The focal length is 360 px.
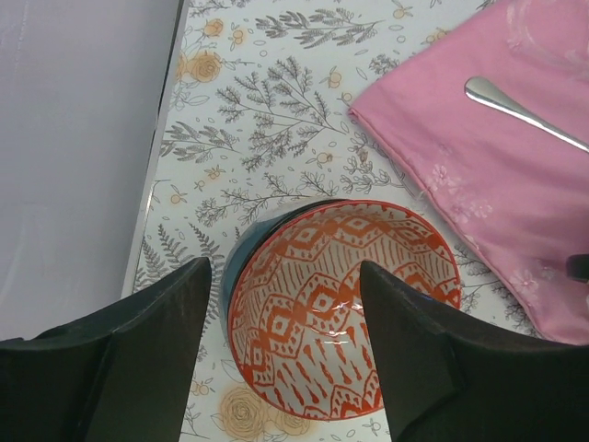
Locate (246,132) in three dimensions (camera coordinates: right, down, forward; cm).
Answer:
(-3.6, -8.0, 31.3)

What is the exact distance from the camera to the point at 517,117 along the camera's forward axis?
26.6cm

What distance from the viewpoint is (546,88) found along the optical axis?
263mm

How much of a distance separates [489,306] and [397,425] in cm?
19.9

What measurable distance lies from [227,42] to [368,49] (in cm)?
12.6

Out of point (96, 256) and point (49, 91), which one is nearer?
point (49, 91)

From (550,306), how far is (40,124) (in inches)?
14.59

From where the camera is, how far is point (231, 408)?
0.292m

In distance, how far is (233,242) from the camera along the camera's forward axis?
0.305m

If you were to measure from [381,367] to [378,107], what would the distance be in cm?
21.4

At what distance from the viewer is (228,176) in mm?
312

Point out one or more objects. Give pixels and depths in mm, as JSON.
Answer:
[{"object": "spoon", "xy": [515, 109], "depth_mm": 267}, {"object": "orange-patterned bowl", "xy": [340, 313], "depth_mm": 222}]

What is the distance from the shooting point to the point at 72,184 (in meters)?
0.284

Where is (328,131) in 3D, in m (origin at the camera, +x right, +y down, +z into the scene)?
(0.034, -0.077, 0.298)

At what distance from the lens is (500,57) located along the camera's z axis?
26.9 cm

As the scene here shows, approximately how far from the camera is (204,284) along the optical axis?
5.51 inches

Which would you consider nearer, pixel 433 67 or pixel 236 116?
pixel 433 67

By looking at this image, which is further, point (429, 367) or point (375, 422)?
point (375, 422)
